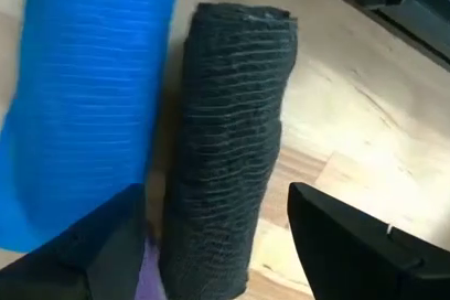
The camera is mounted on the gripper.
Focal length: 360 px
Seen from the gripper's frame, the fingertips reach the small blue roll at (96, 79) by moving 37 millimetres left, 35 millimetres up and 4 millimetres forward.
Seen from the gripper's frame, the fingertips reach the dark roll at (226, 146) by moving 0 millimetres right, 16 millimetres up and 3 millimetres forward.
